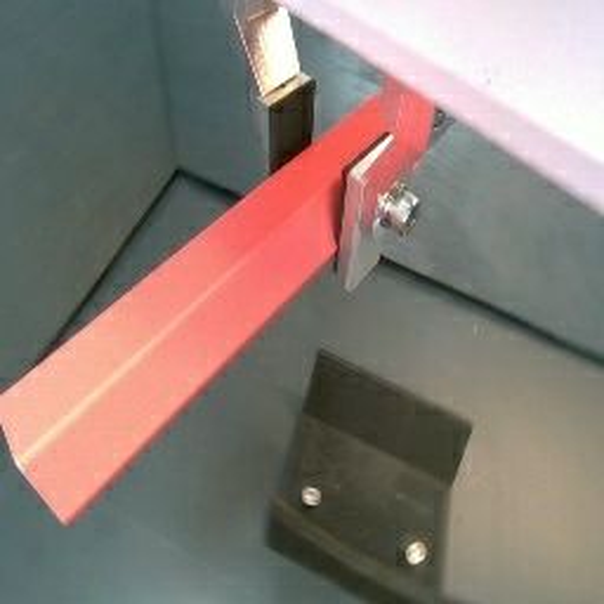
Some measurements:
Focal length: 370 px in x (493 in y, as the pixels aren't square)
(1) what is distance between the point at (123, 534) and the point at (602, 414)
Use cm.
Solution: around 39.6 cm
(2) Range to the point at (123, 534)? Use cm.
Solution: around 24.8 cm
(3) I'm wondering how far the point at (548, 218) is from the point at (560, 253). Use cm.
Solution: around 2.7 cm
(4) what is distance of the point at (602, 414) to the camera
Use cm.
Solution: around 32.2 cm
(5) Depth of the point at (560, 253) from the viewer? Use cm.
Solution: around 34.1 cm
